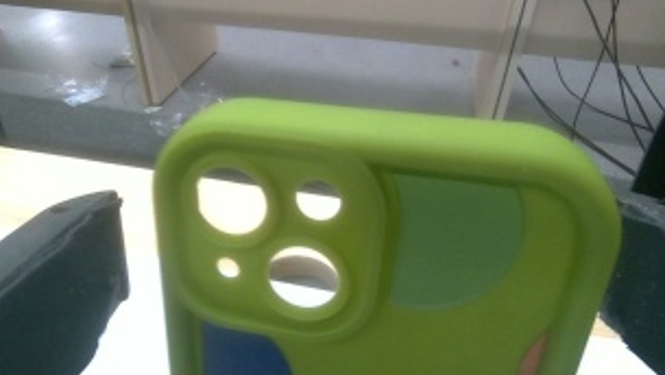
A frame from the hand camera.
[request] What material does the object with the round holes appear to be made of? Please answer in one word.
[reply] Silicone
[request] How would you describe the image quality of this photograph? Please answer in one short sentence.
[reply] The image is somewhat soft and grainy, with overexposed bright areas.
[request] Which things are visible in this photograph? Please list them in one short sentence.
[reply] A green phone case, two dark gripper fingers, pale panels, dark cables and a bright surface are visible.
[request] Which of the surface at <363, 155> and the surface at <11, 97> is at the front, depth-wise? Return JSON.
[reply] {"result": "surface at <363, 155>"}
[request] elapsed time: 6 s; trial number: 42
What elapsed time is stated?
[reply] 6 s
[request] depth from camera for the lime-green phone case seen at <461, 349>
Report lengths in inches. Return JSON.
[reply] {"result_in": 3.4}
